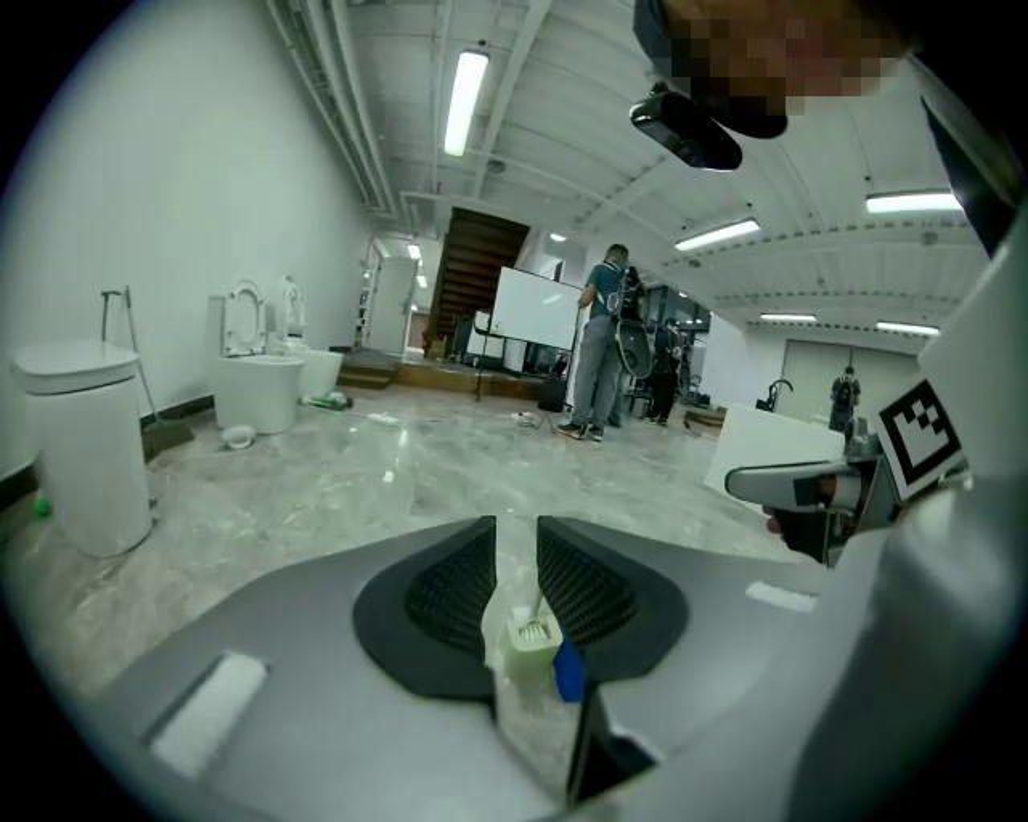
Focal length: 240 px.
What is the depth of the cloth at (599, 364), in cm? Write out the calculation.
Real size ≈ 85.7 cm
Edge pixels: (592, 418), (606, 315)
Size in the image = sqrt((606 - 592)^2 + (418 - 315)^2) = 104 px
Depth = focal length * real size / size in the image = 240 * 85.7 / 104 = 197.8 cm
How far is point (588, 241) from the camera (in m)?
3.191
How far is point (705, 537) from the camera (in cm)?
77.7
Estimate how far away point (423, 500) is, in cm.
81.8
